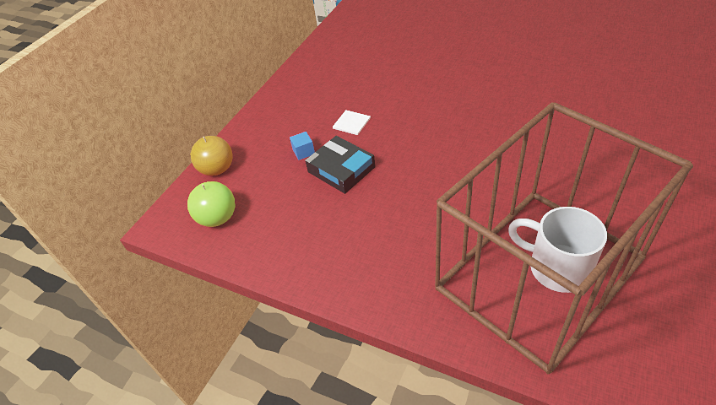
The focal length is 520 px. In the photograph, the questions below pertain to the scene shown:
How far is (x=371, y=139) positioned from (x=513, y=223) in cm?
31.2

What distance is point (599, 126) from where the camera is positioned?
23.98 inches

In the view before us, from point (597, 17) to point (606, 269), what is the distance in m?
0.76

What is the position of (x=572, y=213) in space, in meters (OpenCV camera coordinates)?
(0.269, 0.014, 0.656)

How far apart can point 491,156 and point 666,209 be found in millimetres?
216

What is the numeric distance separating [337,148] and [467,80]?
1.003 ft

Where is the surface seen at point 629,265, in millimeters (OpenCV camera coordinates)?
(325, 75, 628)

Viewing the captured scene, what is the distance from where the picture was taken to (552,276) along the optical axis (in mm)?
482

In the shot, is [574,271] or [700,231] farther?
[700,231]

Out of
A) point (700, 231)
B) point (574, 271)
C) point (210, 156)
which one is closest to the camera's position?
point (574, 271)

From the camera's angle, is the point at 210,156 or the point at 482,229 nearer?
the point at 482,229

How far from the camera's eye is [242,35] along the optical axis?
4.320 feet

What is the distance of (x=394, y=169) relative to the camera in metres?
0.84

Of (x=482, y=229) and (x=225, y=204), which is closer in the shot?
(x=482, y=229)

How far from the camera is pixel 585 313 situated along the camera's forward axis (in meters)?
0.57

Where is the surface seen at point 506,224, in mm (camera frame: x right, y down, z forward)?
(208, 31, 736)

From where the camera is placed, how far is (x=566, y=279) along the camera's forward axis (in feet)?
1.56

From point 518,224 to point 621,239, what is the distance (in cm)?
17.0

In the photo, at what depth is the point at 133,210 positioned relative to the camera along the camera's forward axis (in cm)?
113.6

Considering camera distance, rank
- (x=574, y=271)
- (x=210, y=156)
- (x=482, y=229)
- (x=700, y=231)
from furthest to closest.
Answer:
(x=210, y=156), (x=700, y=231), (x=574, y=271), (x=482, y=229)

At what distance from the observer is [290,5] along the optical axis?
1.48 metres

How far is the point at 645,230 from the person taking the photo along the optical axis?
0.58 meters

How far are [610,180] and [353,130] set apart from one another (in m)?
0.41
